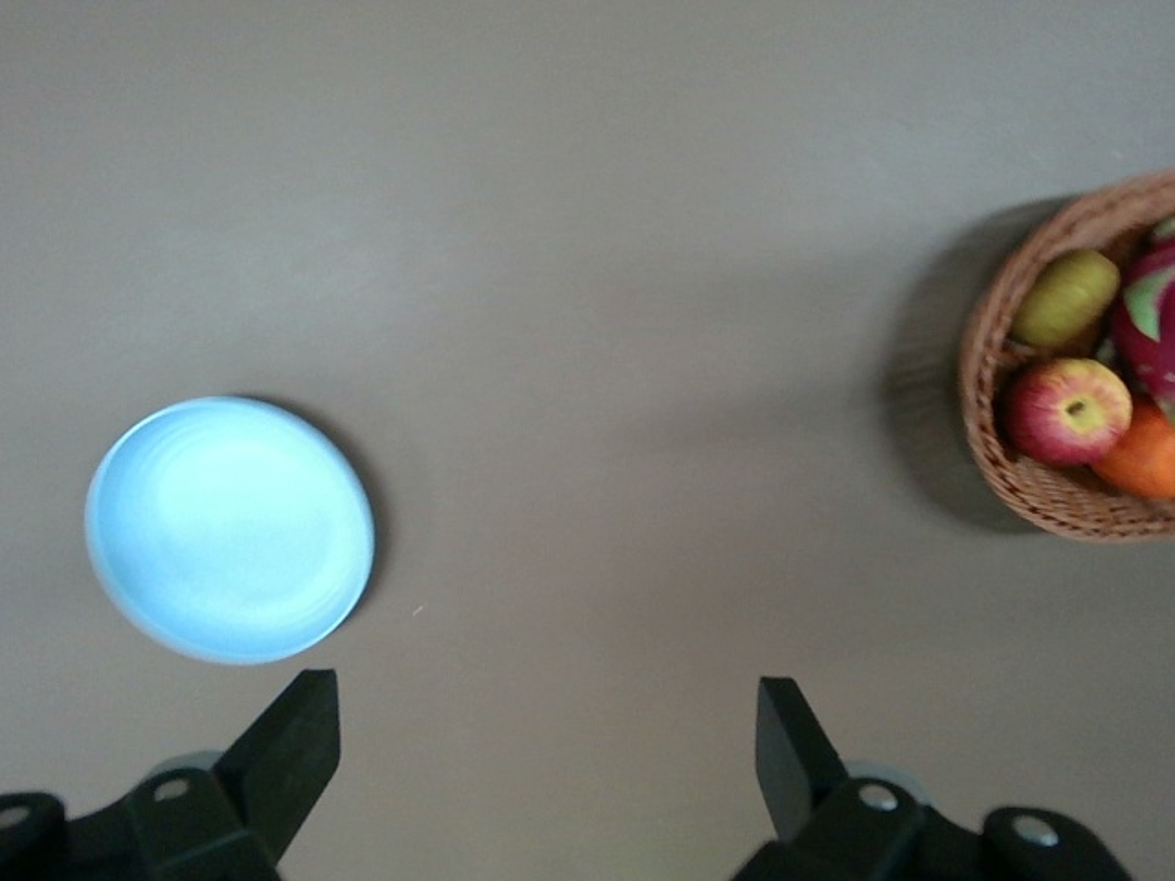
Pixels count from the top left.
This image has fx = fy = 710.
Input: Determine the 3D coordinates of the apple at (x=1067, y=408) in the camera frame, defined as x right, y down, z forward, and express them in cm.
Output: (31.1, -2.6, 46.3)
